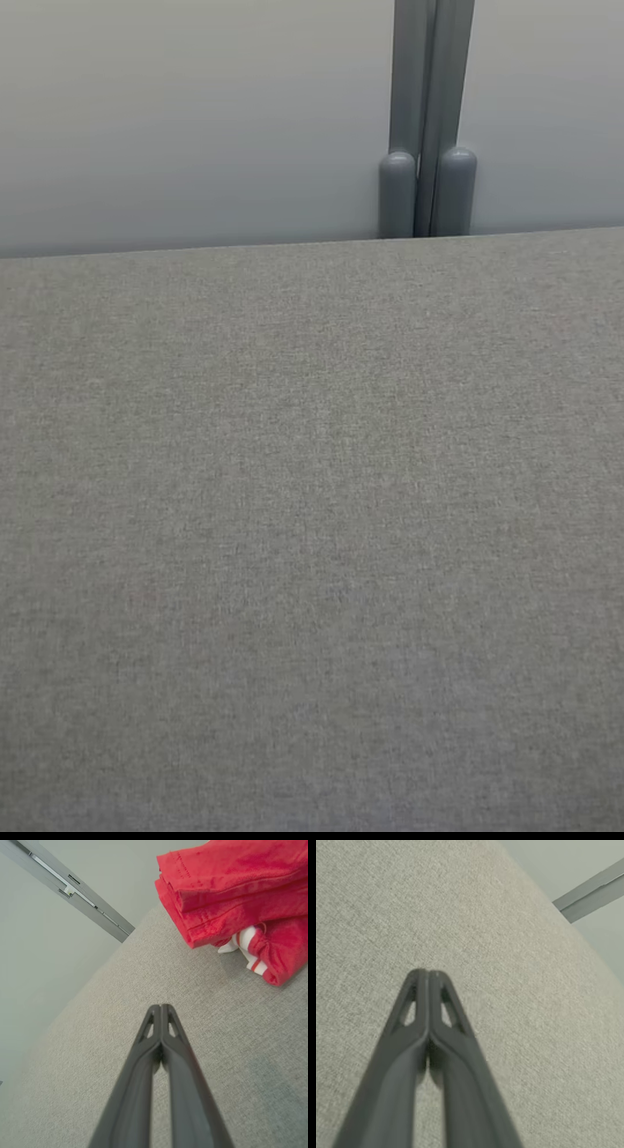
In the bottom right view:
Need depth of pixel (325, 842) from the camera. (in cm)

around 18.1 centimeters

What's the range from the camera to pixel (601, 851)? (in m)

around 0.675 meters

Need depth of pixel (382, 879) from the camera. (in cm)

around 20.3 centimeters

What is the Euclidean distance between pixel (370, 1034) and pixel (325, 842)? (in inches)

around 4.4 inches

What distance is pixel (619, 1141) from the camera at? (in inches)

around 11.4 inches

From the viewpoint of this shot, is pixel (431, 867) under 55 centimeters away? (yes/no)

yes

